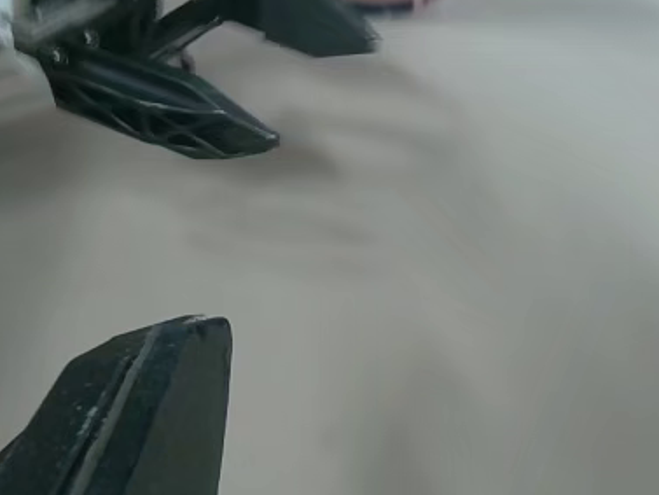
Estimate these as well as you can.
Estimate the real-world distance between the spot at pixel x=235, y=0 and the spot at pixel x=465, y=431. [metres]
approx 0.202 metres
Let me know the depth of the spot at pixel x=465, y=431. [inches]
Looks like 6.8 inches.
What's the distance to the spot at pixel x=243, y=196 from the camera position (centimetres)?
27.3 centimetres, roughly.
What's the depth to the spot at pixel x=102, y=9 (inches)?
Looks like 9.8 inches.
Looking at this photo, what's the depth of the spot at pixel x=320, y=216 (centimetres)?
Somewhere near 25.6 centimetres.
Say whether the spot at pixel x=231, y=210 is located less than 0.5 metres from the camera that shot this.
Yes
